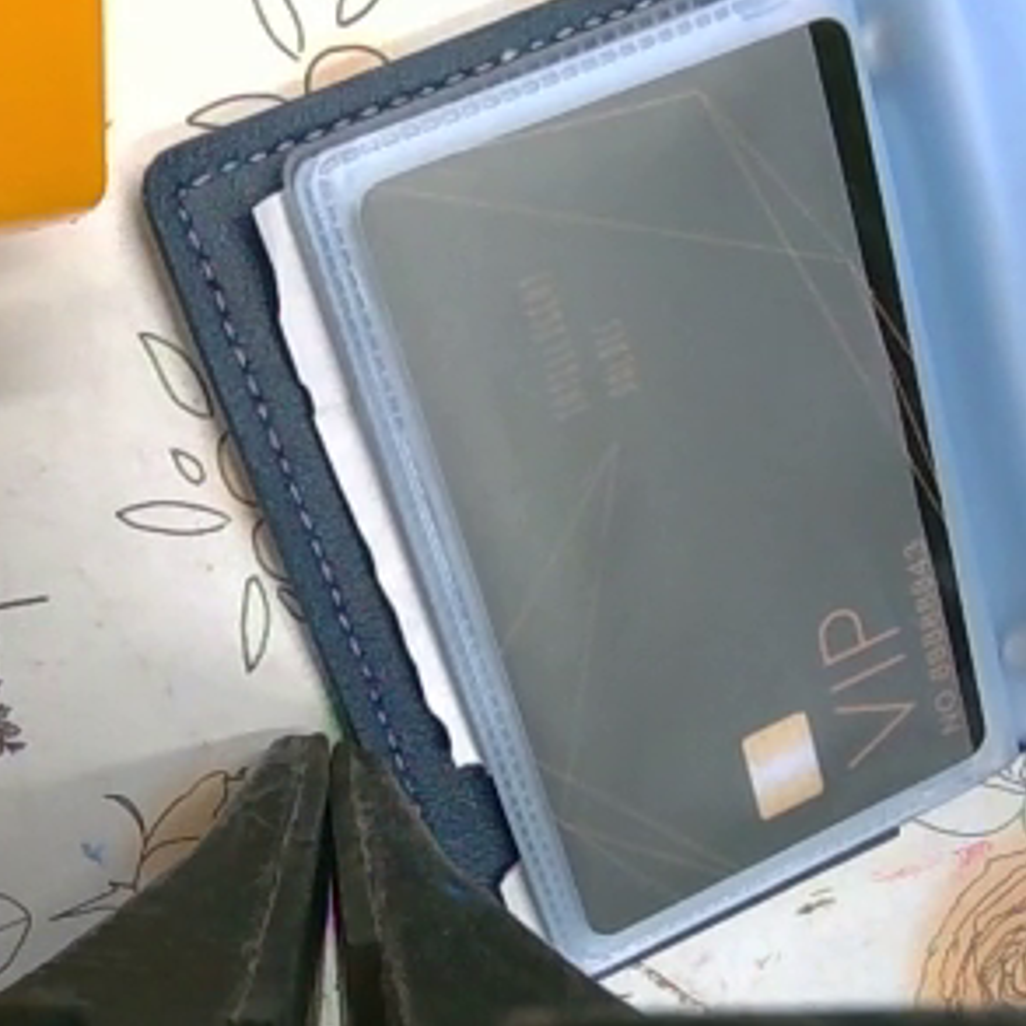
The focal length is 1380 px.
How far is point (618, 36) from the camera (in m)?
0.132
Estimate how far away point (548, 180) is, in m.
0.131
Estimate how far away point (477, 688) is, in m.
0.143
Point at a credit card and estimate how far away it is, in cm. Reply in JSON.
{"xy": [635, 292], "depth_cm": 13.6}
